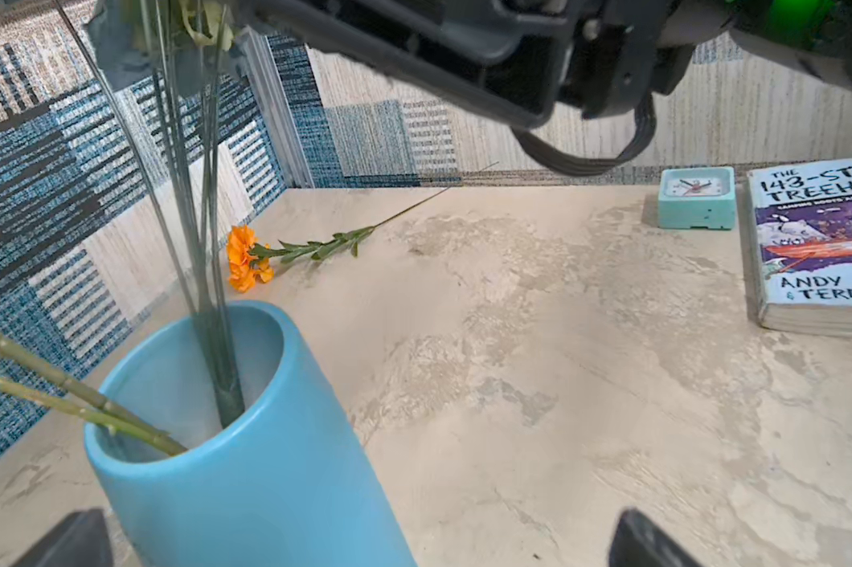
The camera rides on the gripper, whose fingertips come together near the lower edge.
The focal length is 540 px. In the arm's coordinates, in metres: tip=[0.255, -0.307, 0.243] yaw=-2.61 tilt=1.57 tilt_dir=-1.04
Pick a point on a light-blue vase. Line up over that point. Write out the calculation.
Light-blue vase: pixel (280, 518)
Where the gripper would land: below the image
Offset right in the image ≈ -0.033 m
Offset up in the image ≈ 0.042 m
Image right, in the arm's axes = (cos(yaw), sin(yaw)) = (cos(-2.61), sin(-2.61)) = (-0.862, -0.507)
Image up, in the arm's axes = (-sin(yaw), cos(yaw)) = (0.507, -0.862)
Move = offset right × image right + offset up × image up = -0.033 × (-0.862, -0.507) + 0.042 × (0.507, -0.862) = (0.050, -0.019) m
New position = tip + move = (0.255, -0.307) + (0.050, -0.019) = (0.305, -0.326) m
Length of the move = √(0.050² + (-0.019)²) = 0.053 m
Already lined up (within 0.02 m)? 0.053 ≥ 0.02, so no
